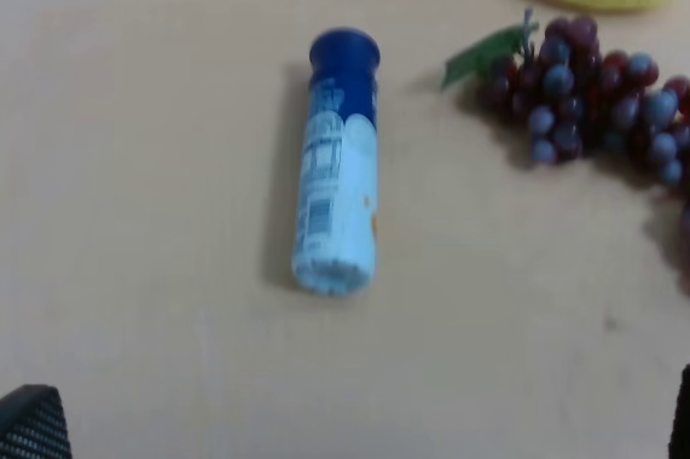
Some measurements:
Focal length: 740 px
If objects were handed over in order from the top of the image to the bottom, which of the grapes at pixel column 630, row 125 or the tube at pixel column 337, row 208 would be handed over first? the grapes
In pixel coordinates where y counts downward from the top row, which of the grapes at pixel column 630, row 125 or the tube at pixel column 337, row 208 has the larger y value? the tube
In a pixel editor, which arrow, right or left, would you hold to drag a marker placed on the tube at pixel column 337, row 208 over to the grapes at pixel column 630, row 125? right
